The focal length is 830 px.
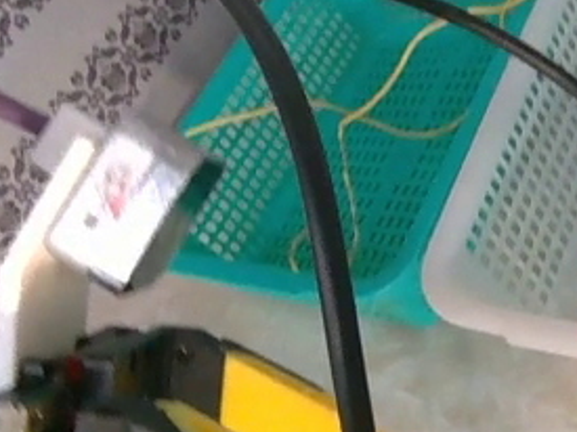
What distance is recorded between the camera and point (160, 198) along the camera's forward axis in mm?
207

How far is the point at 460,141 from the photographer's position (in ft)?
1.569

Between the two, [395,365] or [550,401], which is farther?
[395,365]

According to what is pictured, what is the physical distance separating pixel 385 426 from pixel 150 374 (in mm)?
303

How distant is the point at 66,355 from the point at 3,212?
607 mm

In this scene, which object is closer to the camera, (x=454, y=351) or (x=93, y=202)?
(x=93, y=202)

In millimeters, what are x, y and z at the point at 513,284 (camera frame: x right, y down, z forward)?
(129, 39, 467)

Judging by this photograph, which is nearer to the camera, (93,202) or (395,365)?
(93,202)

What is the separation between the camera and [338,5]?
0.741 meters

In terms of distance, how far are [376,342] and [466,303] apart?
0.159m

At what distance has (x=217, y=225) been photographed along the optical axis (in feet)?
2.163

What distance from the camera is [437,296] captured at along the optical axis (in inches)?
16.53

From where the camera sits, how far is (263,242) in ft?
2.211

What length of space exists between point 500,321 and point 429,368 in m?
0.143

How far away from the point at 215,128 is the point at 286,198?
0.084m

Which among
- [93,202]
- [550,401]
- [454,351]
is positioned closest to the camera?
[93,202]

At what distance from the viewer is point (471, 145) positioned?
1.542 feet

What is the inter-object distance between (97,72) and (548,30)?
19.52 inches

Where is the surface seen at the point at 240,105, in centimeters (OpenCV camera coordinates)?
(-3.8, -8.9, 67.3)

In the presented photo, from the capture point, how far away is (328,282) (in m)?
0.083

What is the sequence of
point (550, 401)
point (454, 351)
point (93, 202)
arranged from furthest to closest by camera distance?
point (454, 351) > point (550, 401) > point (93, 202)

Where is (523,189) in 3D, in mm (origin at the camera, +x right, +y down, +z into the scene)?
(139, -15, 479)

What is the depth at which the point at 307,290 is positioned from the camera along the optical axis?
1.558 ft
